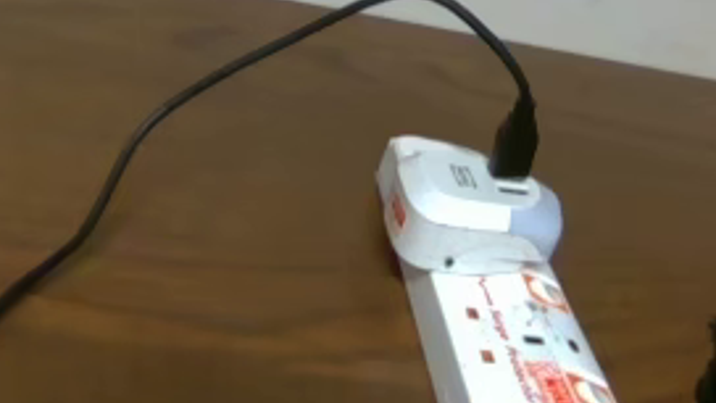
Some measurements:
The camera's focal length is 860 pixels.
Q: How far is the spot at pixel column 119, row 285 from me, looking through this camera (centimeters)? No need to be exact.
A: Close to 34 cm.
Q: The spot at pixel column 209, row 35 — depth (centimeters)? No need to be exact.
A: Looks like 53 cm.
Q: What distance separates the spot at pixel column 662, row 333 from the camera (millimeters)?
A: Roughly 402 mm from the viewpoint.
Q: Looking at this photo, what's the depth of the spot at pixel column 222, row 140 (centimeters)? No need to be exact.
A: It's about 44 cm away.
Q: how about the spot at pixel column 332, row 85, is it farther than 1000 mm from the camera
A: no
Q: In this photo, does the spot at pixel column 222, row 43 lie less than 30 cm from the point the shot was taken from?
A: no
